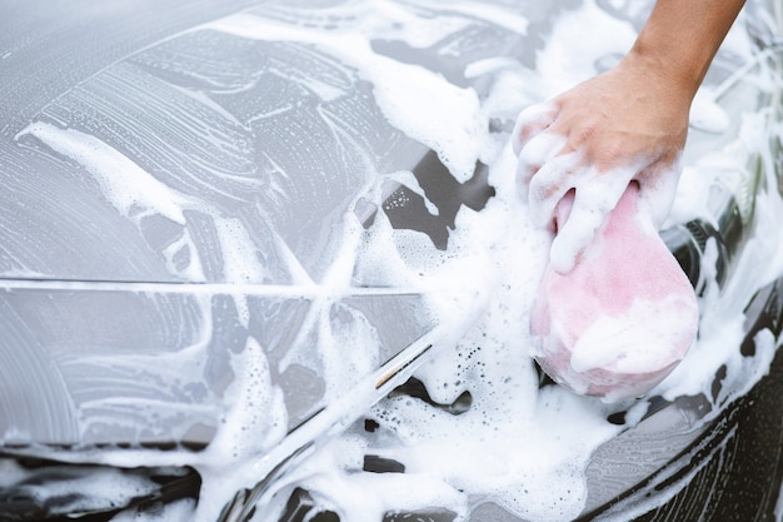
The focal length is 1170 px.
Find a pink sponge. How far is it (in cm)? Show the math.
Pixel: (616, 308)
Edge pixels: (591, 393), (638, 188)
Span in the image = sqrt((638 - 591)^2 + (393 - 188)^2) = 210 px
Actual span ≈ 14.5 cm
Distance from the camera = focal length * actual span / span in the image = 1170 * 14.5 / 210 = 80.8 cm
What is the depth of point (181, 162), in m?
0.822
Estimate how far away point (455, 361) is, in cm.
82.9
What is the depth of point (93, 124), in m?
0.833
